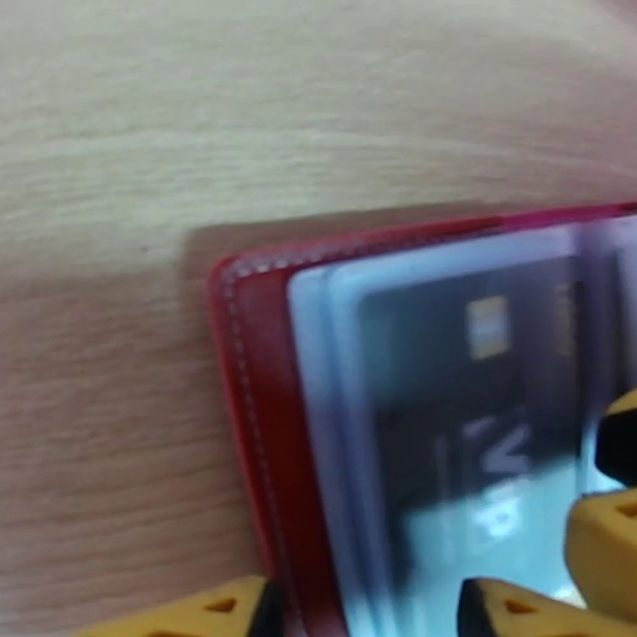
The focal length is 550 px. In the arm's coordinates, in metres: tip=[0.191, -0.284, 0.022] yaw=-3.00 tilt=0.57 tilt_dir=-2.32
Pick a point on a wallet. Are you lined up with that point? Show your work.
Wallet: at (422, 375)
Spot straight below the gripper: (356, 582)
Gap right in the picture ≈ 0.013 m
Gap up in the picture ≈ 0.040 m
Picture right, in the arm's axes = (cos(yaw), sin(yaw)) = (cos(-3.00), sin(-3.00)) = (-0.990, -0.141)
Picture up, in the arm's axes = (-sin(yaw), cos(yaw)) = (0.141, -0.990)
Move = gap right · picture right + gap up · picture up = 0.013 · (-0.990, -0.141) + 0.040 · (0.141, -0.990) = (-0.007, -0.041) m
Target = tip + move = (0.191, -0.284) + (-0.007, -0.041) = (0.184, -0.325) m
Length of the move = √((-0.007)² + (-0.041)²) = 0.042 m
Lined up (within 0.02 m)? 0.042 ≥ 0.02, so no
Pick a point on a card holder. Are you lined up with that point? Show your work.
Card holder: at (299, 500)
Spot straight below the gripper: (356, 582)
Gap right in the picture ≈ -0.009 m
Gap up in the picture ≈ 0.019 m
Picture right, in the arm's axes = (cos(yaw), sin(yaw)) = (cos(-3.00), sin(-3.00)) = (-0.990, -0.141)
Picture up, in the arm's axes = (-sin(yaw), cos(yaw)) = (0.141, -0.990)
Move = gap right · picture right + gap up · picture up = -0.009 · (-0.990, -0.141) + 0.019 · (0.141, -0.990) = (0.012, -0.018) m
Target = tip + move = (0.191, -0.284) + (0.012, -0.018) = (0.203, -0.302) m
Length of the move = √(0.012² + (-0.018)²) = 0.022 m
Lined up (within 0.02 m)? 0.022 ≥ 0.02, so no
